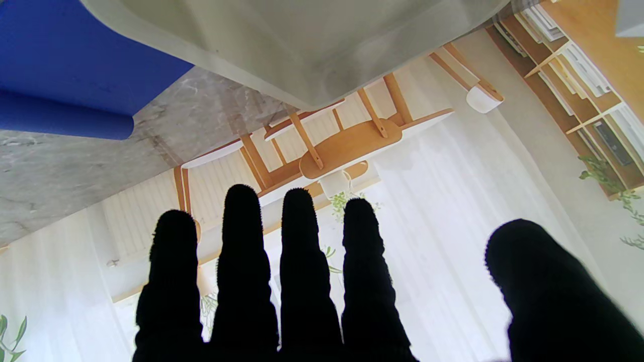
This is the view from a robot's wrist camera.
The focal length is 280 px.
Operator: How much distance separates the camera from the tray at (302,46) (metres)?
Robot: ~0.251 m
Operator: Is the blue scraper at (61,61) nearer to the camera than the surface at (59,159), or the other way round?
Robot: The blue scraper at (61,61)
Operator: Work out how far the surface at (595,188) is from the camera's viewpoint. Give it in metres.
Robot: ~0.402 m
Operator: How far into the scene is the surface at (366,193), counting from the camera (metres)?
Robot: ~0.438 m
